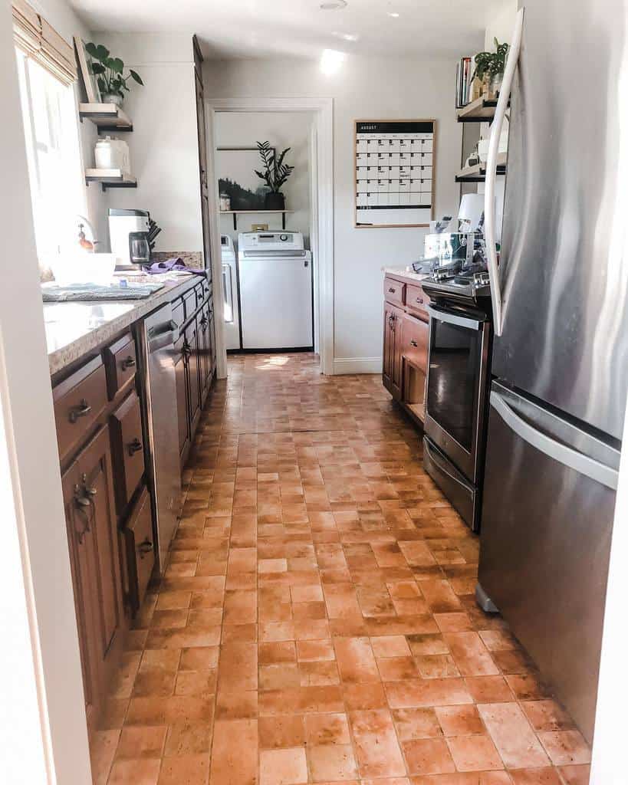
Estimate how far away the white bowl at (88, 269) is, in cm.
241.4
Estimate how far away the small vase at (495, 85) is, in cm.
320.4
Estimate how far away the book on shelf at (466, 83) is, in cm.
351.8
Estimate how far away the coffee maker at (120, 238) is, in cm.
352.9
